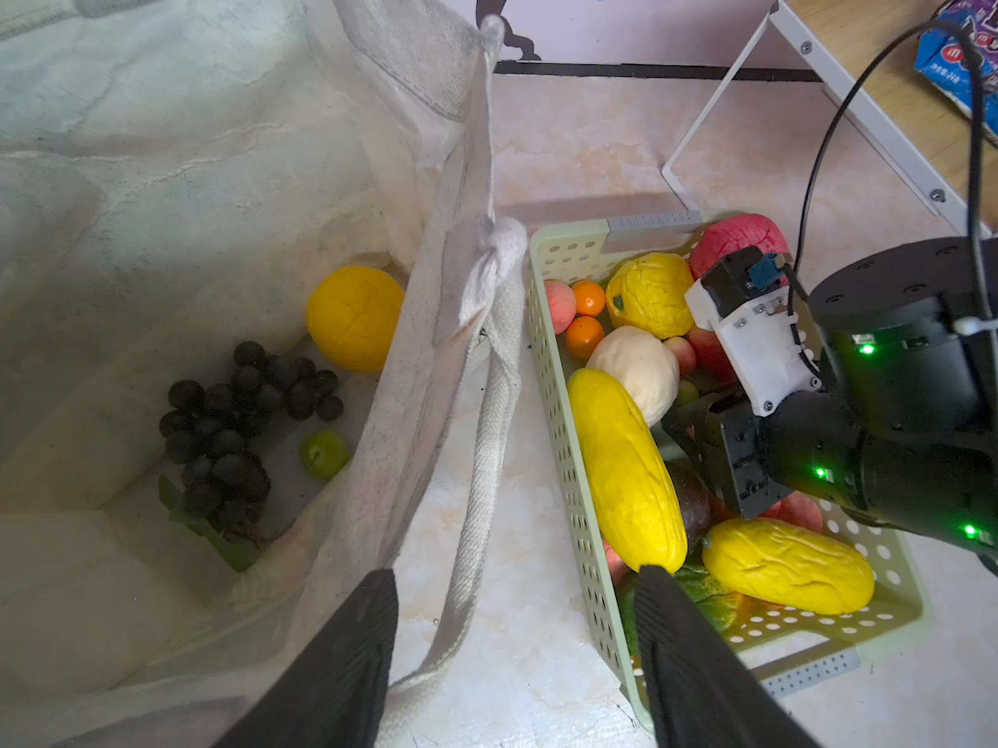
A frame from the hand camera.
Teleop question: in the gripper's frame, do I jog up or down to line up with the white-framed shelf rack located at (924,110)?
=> up
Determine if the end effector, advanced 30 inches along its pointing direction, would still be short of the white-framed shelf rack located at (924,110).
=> no
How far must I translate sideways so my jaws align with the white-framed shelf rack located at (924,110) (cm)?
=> right 28.2 centimeters
